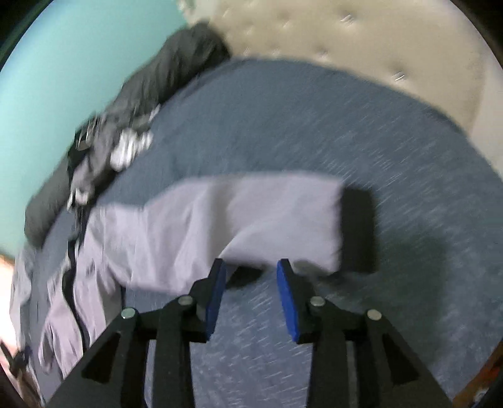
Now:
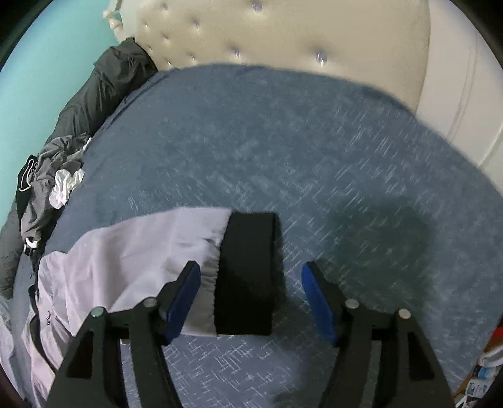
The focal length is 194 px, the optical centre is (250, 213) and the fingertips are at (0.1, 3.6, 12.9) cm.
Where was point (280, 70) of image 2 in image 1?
[365, 78]
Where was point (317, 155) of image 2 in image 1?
[402, 153]
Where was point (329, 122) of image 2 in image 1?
[409, 131]
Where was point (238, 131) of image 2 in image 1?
[336, 122]
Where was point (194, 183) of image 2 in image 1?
[298, 156]
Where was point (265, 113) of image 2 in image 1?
[359, 112]
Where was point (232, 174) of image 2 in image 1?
[336, 156]
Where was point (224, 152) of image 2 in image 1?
[326, 137]
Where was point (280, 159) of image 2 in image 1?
[373, 152]
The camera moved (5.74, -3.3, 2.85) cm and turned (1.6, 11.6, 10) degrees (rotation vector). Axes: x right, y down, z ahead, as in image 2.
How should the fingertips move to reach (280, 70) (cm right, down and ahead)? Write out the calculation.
Same point in image 1: (365, 78)
Lens distortion: too large to triangulate
Depth: about 21.6 cm
Right of the camera: about 4.2 cm
Down from the camera: about -20.4 cm
Offset = (right, down, depth) - fingertips = (4.2, -20.4, 21.6) - (0.1, 3.6, 12.9) = (4.1, -24.0, 8.7) cm
If I closed now, would that point be between the fingertips? no
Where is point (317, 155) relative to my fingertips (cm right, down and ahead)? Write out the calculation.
Same point in image 1: (402, 153)
Lens distortion: too large to triangulate
Depth: about 15.9 cm
Right of the camera: about 5.9 cm
Down from the camera: about -5.2 cm
Offset = (right, down, depth) - fingertips = (5.9, -5.2, 15.9) - (0.1, 3.6, 12.9) = (5.8, -8.8, 3.0) cm
If I closed now, would that point be between the fingertips? no
